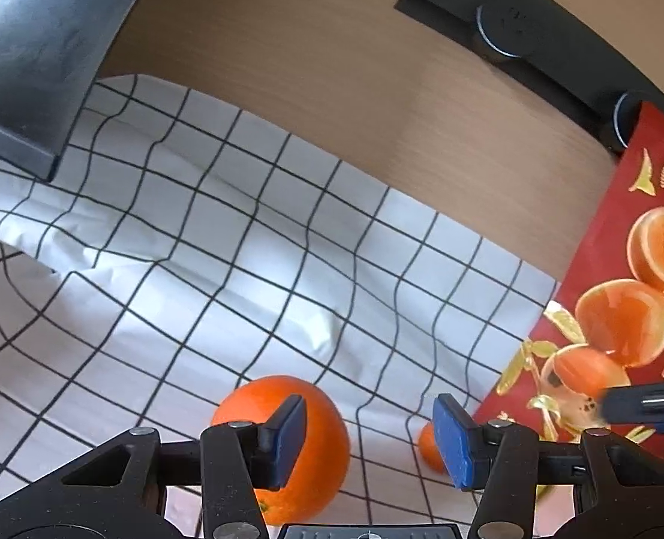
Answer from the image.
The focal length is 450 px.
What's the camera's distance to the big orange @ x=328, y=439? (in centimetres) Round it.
Maybe 20 cm.
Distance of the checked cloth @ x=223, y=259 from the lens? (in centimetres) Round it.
Somewhere near 32 cm.
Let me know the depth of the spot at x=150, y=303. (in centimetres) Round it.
It's 29 cm away.
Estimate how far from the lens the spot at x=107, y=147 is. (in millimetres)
It's about 308 mm away.
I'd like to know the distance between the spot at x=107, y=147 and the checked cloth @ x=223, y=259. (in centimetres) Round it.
Just about 13 cm.
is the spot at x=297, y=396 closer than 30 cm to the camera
Yes.
